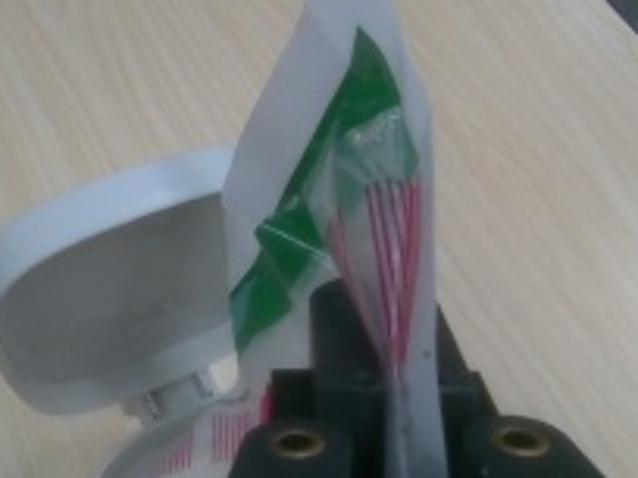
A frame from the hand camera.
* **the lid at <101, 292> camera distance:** 13.9 cm
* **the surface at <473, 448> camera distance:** 6.9 cm
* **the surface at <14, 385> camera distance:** 14.7 cm
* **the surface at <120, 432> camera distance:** 27.5 cm
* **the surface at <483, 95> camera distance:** 42.1 cm
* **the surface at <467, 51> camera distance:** 43.8 cm
